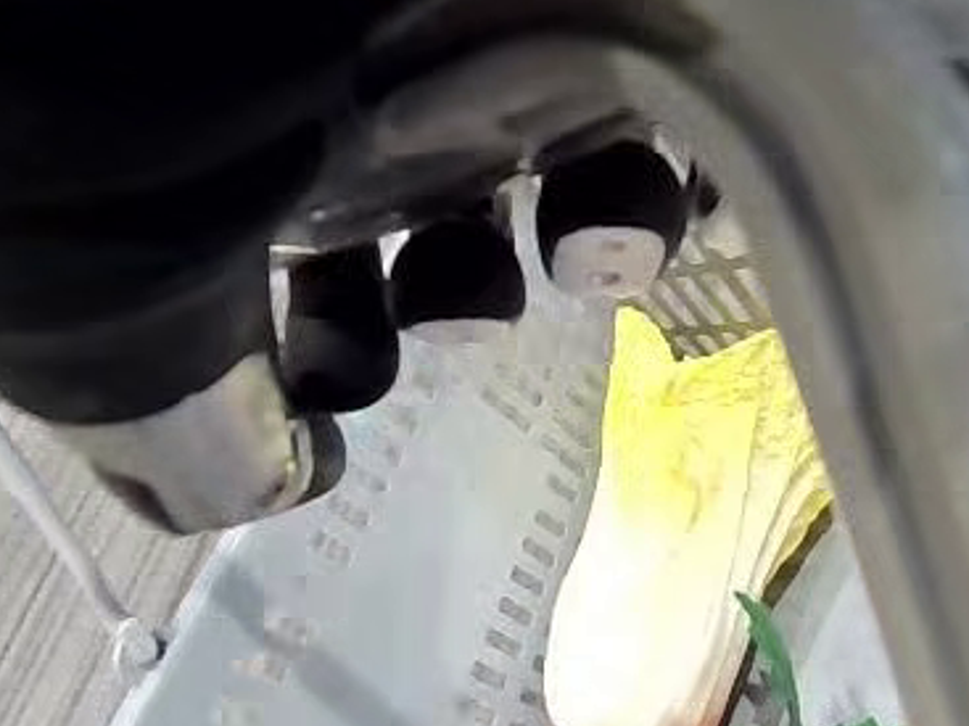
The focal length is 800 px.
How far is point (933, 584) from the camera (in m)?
0.063
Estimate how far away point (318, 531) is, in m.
0.280
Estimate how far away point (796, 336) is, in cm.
6.7
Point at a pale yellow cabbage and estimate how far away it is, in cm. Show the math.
Position in the image: (674, 521)
Opposite edges: (586, 525), (780, 567)
Apparent span = sqrt((780 - 586)^2 + (567 - 525)^2) = 198 px
Physical span ≈ 7.9 cm
Distance from the camera = focal length * physical span / apparent span = 800 * 7.9 / 198 = 31.9 cm
